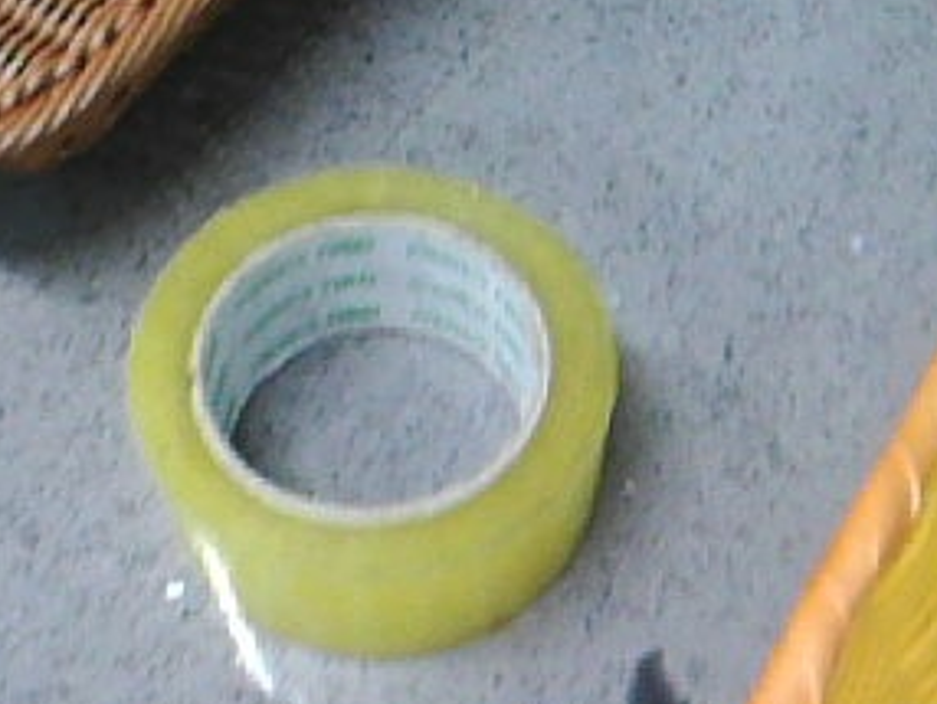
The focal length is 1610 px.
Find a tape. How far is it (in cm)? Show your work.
Position in the image: (329, 257)
Edge pixels: (320, 647), (412, 171)
Span in the image = sqrt((412 - 320)^2 + (647 - 171)^2) = 485 px
Real span: about 11.6 cm
Depth = focal length * real span / span in the image = 1610 * 11.6 / 485 = 38.5 cm
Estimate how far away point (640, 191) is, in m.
0.443
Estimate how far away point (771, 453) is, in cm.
40.0
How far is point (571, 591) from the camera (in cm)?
38.7
